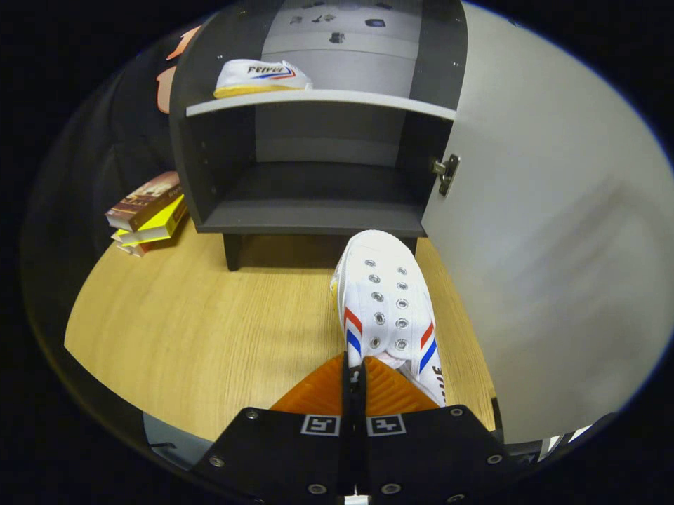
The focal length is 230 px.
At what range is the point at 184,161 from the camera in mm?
221

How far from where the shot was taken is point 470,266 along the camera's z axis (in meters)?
0.22

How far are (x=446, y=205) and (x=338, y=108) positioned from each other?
348 millimetres

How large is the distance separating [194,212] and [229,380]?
0.848 ft

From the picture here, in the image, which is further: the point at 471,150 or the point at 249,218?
the point at 249,218

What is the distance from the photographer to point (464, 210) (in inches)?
8.94

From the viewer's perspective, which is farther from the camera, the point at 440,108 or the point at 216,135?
the point at 216,135

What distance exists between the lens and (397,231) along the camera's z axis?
320 mm

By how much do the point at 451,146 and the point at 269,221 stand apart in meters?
0.27

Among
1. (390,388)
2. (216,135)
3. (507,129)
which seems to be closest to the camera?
(390,388)

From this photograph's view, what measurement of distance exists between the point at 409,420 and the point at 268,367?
8.70 inches

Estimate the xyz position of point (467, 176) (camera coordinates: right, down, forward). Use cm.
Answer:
(14.2, -9.9, 21.2)

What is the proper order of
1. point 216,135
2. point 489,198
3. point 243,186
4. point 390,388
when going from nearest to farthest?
point 390,388
point 489,198
point 216,135
point 243,186

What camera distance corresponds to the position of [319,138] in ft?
1.50

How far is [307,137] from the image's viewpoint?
0.46 m

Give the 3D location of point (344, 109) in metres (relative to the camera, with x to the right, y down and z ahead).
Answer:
(0.008, -0.353, 0.404)

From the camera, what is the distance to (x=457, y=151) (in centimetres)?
22.3

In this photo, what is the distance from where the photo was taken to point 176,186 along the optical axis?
1.411ft

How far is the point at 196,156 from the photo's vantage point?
0.24 meters

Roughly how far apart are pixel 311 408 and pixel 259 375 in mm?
188

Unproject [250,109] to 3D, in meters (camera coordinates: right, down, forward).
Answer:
(-0.188, -0.343, 0.364)

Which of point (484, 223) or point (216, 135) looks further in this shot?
point (216, 135)

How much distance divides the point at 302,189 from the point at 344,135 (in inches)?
7.97
